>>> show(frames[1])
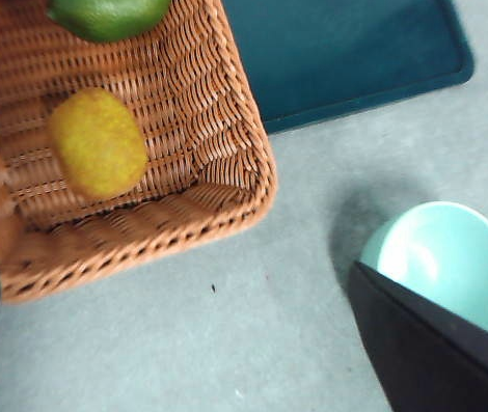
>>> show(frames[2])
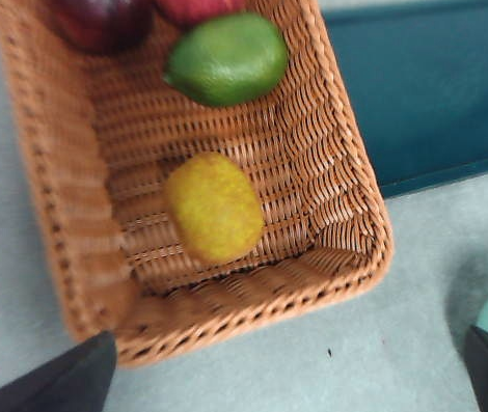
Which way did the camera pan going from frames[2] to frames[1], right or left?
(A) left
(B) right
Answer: B
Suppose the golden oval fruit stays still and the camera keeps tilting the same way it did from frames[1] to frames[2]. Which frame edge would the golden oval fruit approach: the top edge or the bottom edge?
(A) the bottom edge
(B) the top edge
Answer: A
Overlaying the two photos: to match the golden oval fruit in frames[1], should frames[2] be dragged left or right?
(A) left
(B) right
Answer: A
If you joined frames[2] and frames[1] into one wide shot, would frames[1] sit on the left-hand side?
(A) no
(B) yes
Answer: A
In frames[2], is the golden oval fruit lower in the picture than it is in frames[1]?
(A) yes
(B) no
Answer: A
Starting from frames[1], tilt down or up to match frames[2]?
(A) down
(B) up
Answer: B
